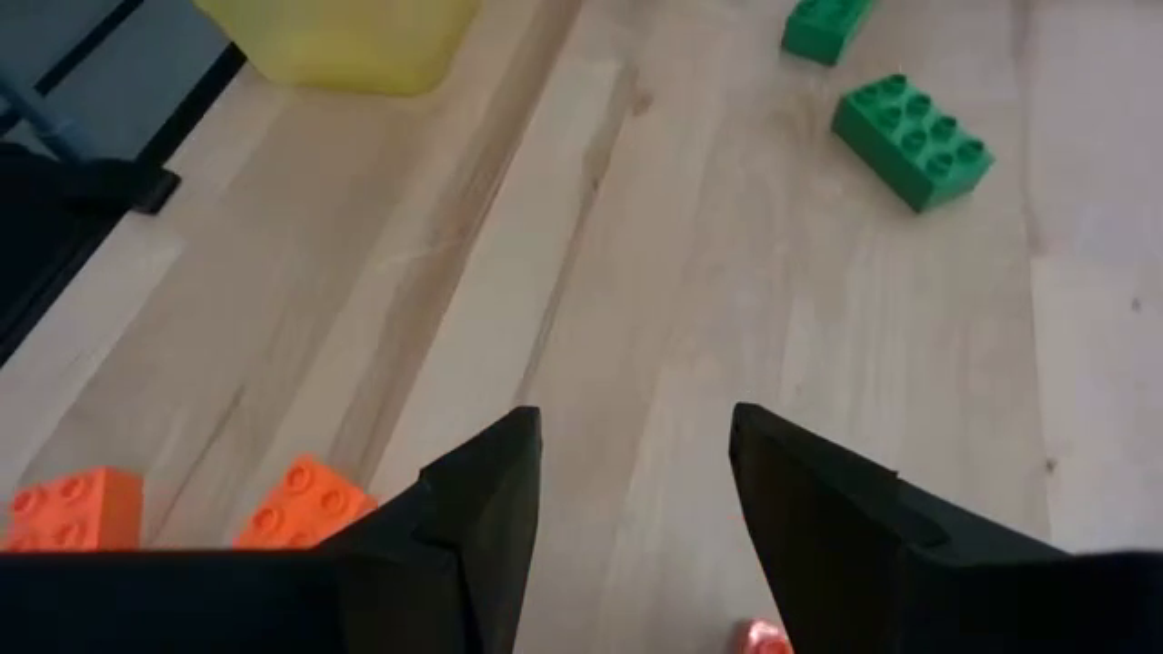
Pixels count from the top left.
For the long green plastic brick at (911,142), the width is 37 mm.
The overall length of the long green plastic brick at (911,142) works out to 66 mm.
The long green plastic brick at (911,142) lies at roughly 251 mm from the camera.
